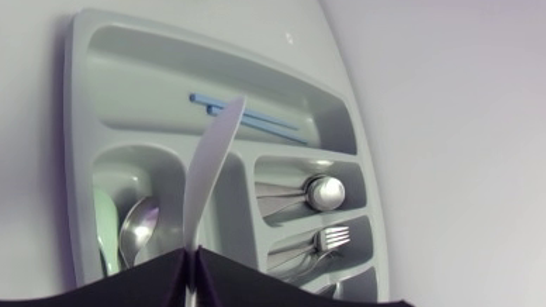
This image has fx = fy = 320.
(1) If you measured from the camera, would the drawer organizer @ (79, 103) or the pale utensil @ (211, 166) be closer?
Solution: the pale utensil
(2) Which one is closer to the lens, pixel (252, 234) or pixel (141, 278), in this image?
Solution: pixel (141, 278)
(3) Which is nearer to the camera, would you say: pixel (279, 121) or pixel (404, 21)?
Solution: pixel (279, 121)
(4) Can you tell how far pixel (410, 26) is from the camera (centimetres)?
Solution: 63.2 cm
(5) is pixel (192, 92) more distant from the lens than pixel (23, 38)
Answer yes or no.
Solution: yes
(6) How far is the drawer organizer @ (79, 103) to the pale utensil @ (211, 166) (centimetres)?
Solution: 9.6 cm
